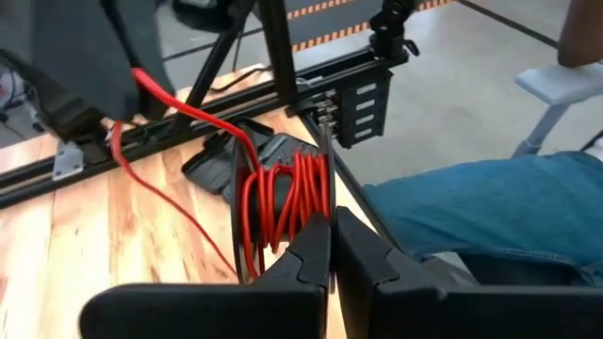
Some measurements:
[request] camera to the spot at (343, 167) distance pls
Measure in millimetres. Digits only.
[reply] 509
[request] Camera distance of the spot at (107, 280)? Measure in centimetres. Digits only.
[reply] 42
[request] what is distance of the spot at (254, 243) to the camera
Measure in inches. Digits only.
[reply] 5
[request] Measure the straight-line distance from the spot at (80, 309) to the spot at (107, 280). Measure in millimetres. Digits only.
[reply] 44
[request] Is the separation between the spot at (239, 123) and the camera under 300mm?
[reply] No.
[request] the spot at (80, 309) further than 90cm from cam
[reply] No.
